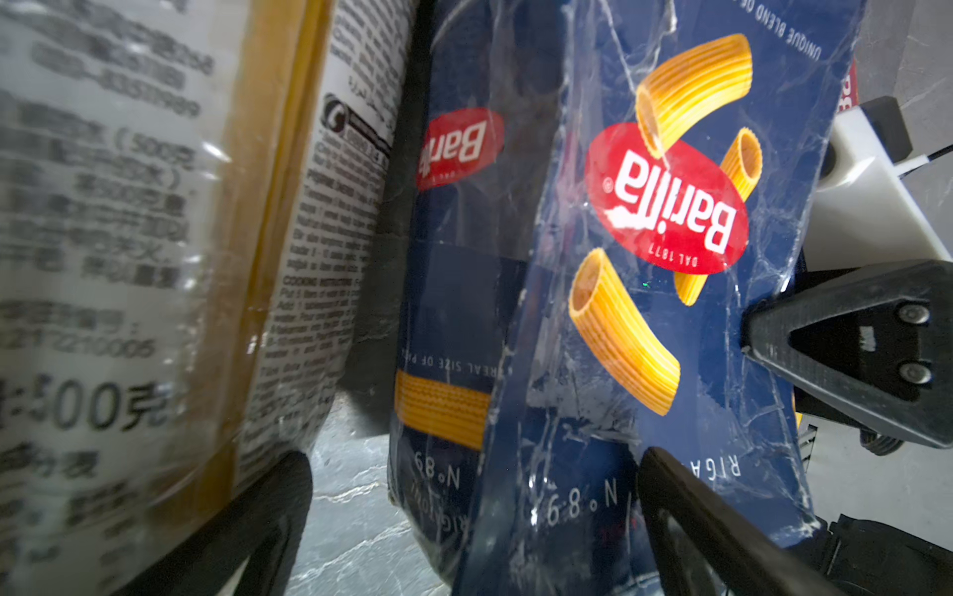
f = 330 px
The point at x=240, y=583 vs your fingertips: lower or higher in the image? Lower.
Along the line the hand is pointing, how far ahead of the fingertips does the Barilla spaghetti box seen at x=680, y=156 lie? 0.038 meters.
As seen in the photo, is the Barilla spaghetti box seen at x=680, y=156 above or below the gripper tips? Above.
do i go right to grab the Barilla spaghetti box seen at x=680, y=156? Yes.
